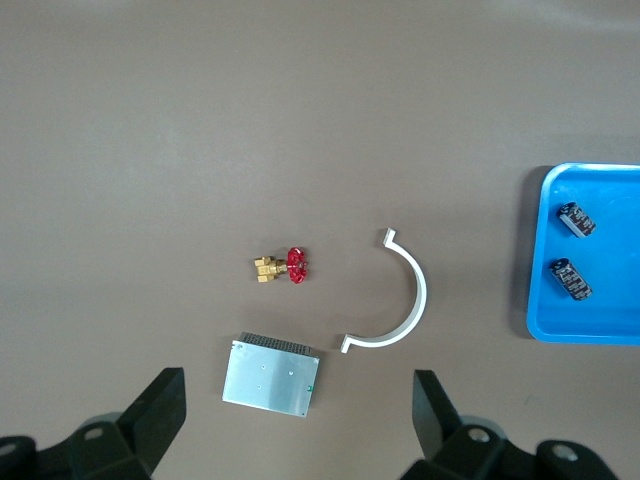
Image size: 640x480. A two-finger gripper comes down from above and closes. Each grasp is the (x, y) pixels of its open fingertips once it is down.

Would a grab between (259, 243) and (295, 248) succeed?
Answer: No

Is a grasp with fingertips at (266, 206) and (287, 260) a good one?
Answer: No

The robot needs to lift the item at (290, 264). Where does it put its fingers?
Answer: [[282, 264], [310, 261]]

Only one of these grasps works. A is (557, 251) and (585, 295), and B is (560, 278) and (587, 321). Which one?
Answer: A

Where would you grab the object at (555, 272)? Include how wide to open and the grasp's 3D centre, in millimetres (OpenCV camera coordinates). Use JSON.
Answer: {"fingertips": [[551, 288], [578, 268]], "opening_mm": 49, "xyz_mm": [363, 52, 578]}

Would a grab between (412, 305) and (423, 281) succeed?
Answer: No

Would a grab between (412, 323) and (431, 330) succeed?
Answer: No

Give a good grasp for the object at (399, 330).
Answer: [[405, 304], [424, 311]]

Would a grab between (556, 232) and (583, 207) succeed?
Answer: Yes

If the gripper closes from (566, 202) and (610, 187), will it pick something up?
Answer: No

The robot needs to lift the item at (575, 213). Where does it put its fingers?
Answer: [[550, 198], [590, 240]]

